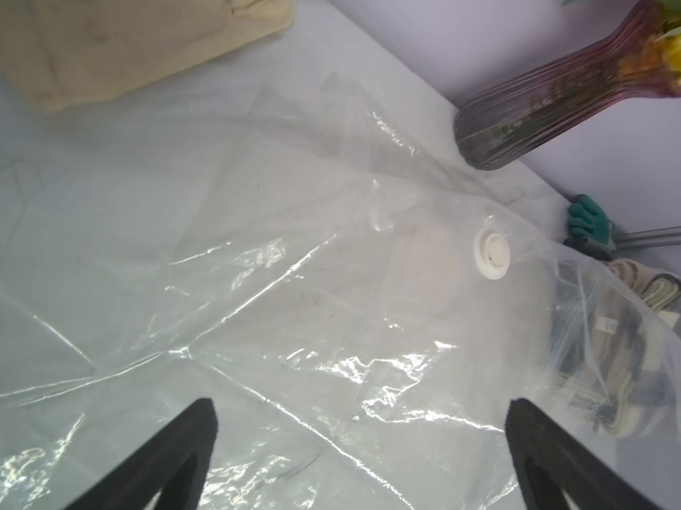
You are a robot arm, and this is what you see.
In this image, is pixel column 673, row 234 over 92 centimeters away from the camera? No.
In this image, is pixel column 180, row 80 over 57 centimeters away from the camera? No.
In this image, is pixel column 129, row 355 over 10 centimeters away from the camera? Yes.
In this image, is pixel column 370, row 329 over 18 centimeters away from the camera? Yes.
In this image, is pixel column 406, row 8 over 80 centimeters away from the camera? No.
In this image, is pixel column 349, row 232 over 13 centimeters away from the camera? Yes.
